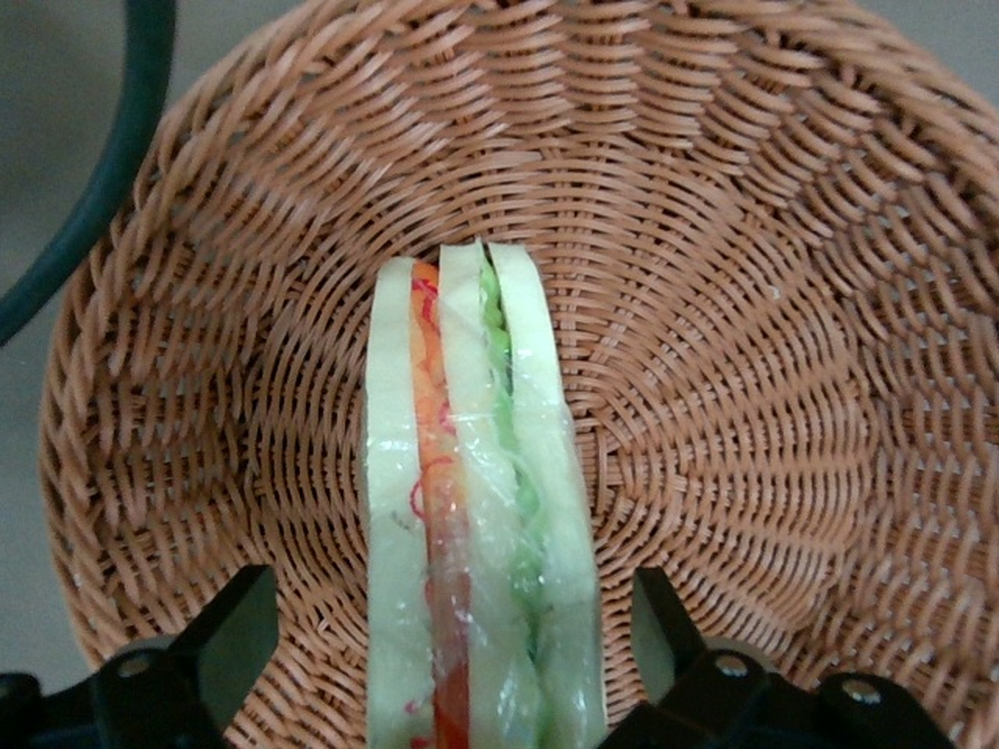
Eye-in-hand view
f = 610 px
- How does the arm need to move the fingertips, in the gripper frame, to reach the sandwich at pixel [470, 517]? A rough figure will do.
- 0.00m to the right; 0.03m up; 0.03m back
